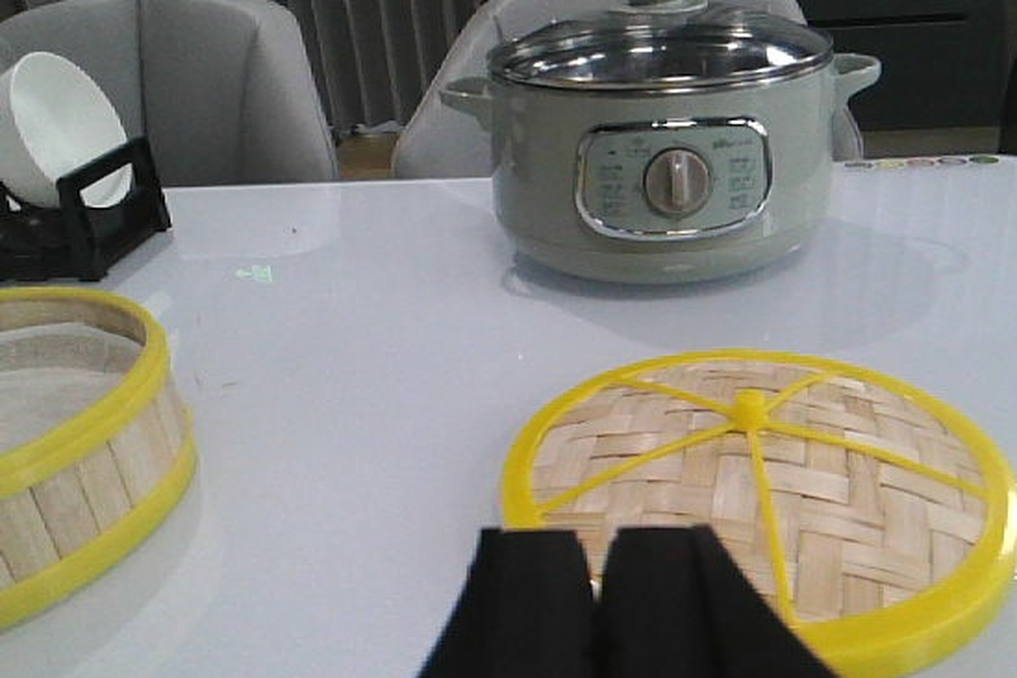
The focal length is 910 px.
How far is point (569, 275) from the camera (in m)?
0.658
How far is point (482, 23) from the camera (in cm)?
97.9
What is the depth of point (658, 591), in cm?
10.2
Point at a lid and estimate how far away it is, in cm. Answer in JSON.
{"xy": [858, 499], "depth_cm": 35.7}
